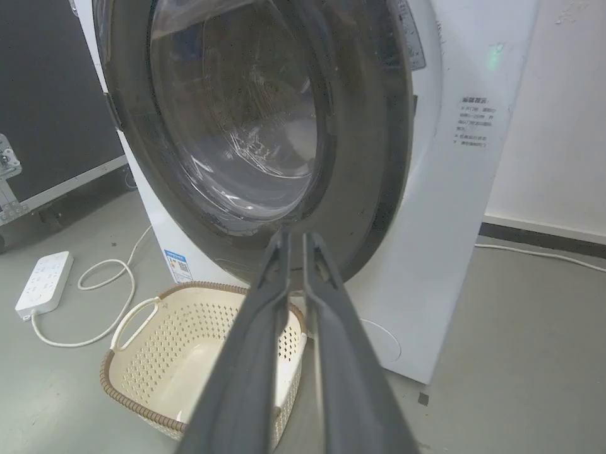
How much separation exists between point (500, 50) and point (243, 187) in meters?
0.378

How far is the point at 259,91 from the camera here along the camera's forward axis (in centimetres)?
44.3

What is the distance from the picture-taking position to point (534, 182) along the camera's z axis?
0.780 m

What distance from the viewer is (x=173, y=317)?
602 mm

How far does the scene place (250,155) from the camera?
511 millimetres

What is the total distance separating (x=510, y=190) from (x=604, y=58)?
1.083 ft

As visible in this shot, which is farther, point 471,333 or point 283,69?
point 471,333

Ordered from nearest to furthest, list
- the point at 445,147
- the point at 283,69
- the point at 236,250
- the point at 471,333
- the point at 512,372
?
the point at 445,147 < the point at 283,69 < the point at 236,250 < the point at 512,372 < the point at 471,333

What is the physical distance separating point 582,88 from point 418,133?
58.8 centimetres

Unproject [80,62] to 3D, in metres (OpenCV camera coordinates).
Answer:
(-0.762, -0.566, 0.997)

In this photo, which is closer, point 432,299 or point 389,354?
point 432,299

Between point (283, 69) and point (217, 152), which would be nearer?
point (283, 69)

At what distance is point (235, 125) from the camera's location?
1.634 ft

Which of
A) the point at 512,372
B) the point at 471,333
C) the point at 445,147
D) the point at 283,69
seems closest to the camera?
the point at 445,147

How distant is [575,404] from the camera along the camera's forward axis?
519 mm

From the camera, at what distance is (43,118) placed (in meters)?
0.935

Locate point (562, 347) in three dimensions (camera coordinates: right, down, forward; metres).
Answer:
(0.510, 0.237, 0.609)

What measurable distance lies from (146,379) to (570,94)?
1034 millimetres

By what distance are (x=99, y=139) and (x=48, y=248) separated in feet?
1.433

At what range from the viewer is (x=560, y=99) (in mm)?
673

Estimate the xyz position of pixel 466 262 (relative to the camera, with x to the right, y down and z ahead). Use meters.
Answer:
(0.197, 0.043, 0.379)

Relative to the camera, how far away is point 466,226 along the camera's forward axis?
1.163 ft

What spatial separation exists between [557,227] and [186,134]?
0.910 m
